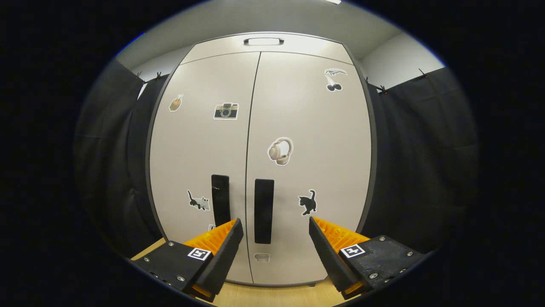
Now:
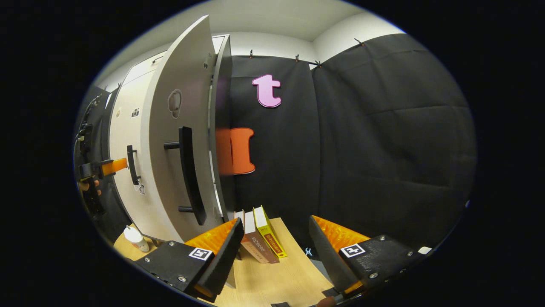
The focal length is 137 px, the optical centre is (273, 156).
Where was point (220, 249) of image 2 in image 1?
on the gripper
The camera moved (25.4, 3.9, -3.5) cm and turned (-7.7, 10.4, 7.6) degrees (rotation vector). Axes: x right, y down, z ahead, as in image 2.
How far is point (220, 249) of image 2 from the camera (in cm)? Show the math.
In image 1: it moves with the camera, so can't triangulate
Depth by eye ≈ 7.3 cm
